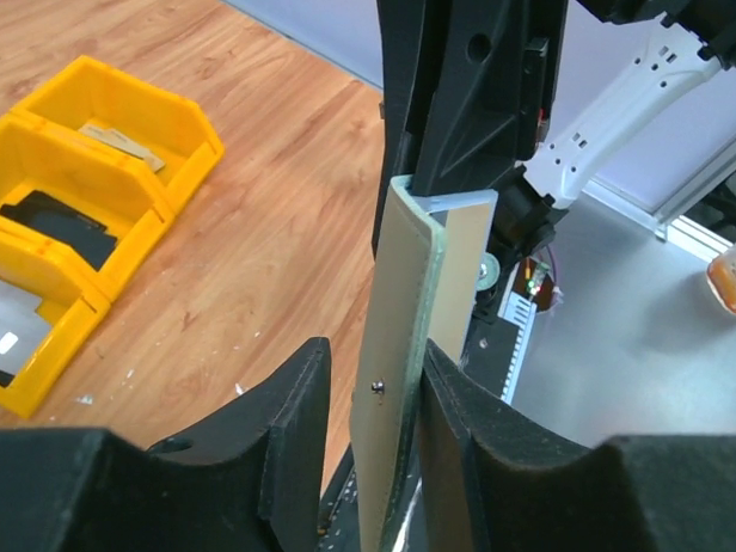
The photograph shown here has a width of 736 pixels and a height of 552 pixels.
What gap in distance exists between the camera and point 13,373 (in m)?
0.440

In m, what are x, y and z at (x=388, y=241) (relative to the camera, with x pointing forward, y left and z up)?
(0.155, -0.006, 0.010)

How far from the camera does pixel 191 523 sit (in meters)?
0.052

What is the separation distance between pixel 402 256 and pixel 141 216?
0.485 metres

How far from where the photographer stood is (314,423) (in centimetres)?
12.8

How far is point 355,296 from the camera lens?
599 mm

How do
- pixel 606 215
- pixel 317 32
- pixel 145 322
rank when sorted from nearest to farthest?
pixel 145 322
pixel 606 215
pixel 317 32

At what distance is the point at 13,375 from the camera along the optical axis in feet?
1.439

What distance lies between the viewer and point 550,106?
0.211 m

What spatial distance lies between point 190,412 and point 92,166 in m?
0.264

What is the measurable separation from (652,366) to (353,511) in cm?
45.8

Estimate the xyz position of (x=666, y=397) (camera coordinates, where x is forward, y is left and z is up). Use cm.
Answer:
(65.8, -38.4, -15.6)

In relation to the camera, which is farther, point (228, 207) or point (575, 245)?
point (575, 245)

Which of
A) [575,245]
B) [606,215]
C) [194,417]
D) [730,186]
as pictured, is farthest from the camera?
[730,186]

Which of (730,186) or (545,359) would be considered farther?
(730,186)

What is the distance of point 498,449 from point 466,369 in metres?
0.528

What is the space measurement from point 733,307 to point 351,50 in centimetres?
74.1

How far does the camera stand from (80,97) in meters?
0.587

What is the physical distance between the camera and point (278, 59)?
2.646 feet

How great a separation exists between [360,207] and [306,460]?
57.9 centimetres

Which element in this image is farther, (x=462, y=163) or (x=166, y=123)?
(x=166, y=123)

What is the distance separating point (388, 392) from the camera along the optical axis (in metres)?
0.146

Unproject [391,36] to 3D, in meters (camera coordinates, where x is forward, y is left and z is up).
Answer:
(0.184, -0.008, 0.085)
